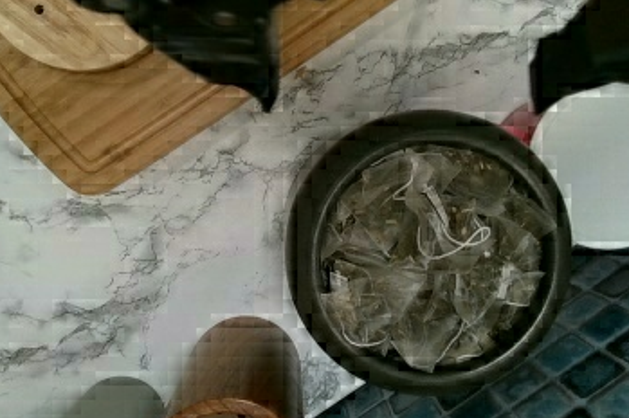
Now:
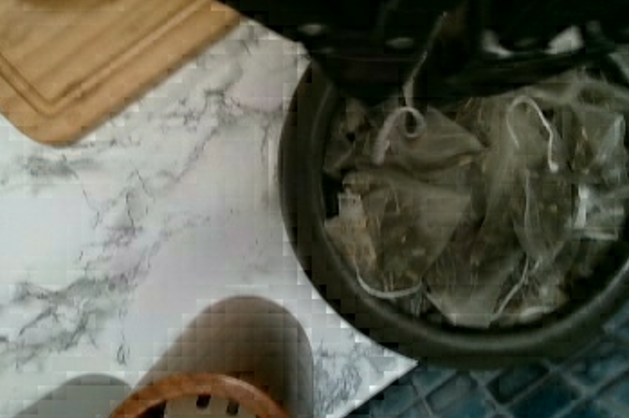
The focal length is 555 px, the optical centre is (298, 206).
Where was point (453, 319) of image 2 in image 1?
[410, 362]
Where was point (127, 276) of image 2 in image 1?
[149, 299]
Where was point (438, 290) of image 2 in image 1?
[399, 339]
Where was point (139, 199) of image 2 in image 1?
[161, 237]
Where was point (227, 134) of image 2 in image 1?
[235, 186]
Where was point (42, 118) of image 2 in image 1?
[84, 173]
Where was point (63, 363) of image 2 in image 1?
[96, 367]
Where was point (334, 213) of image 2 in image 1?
[327, 287]
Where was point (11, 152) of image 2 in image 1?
[53, 196]
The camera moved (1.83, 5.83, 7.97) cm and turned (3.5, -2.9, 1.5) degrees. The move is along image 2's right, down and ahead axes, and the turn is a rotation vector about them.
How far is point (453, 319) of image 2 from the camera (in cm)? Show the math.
Match in image 1: (410, 362)
Lens distortion: small
Without the rotation = (410, 362) rotated by (-3.5, 2.9, -1.5) degrees = (447, 398)
Shift in y = 398 - 319 = 79 px
Pixels from centre = 398 - 206 = 192 px
Depth = (focal length * move down - pixels from centre * move ahead) / shift = (555 * 5.83 - 192 * 7.97) / 79 = (3235.65 - 1530.24) / 79 = 1705.41 / 79 = 21.6 cm
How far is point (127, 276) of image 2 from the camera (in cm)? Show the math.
Match in image 1: (149, 299)
Lens distortion: small
Without the rotation = (149, 299) rotated by (-3.5, 2.9, -1.5) degrees = (180, 336)
Shift in y = 336 - 276 = 60 px
Pixels from centre = 336 - 206 = 130 px
Depth = (focal length * move down - pixels from centre * move ahead) / shift = (555 * 5.83 - 130 * 7.97) / 60 = (3235.65 - 1036.1) / 60 = 2199.55 / 60 = 36.7 cm
